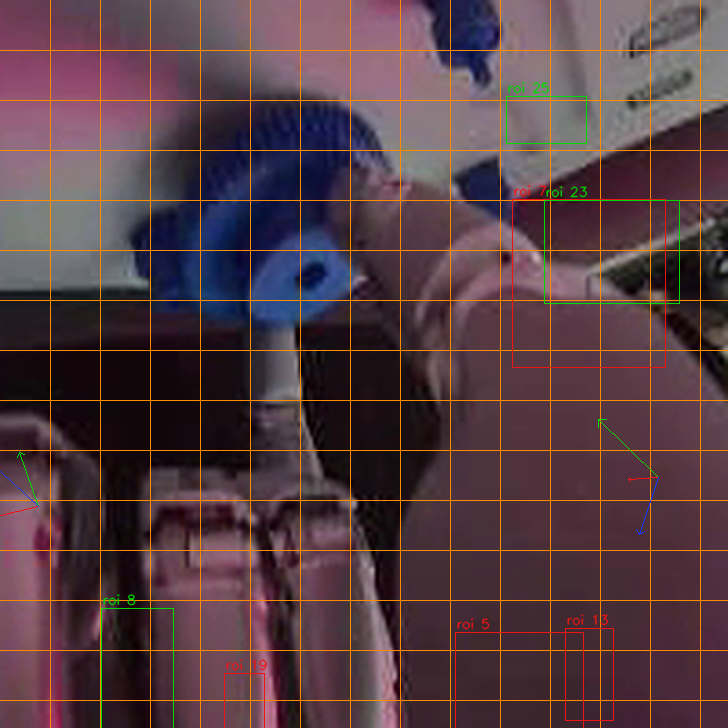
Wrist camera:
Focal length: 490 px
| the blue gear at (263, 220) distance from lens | 128 millimetres |
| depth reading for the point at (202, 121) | 109 millimetres |
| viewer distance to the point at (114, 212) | 128 millimetres |
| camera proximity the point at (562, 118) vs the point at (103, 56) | the point at (103, 56) |
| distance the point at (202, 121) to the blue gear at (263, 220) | 27 millimetres |
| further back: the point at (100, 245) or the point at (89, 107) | the point at (100, 245) |
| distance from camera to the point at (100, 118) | 93 millimetres |
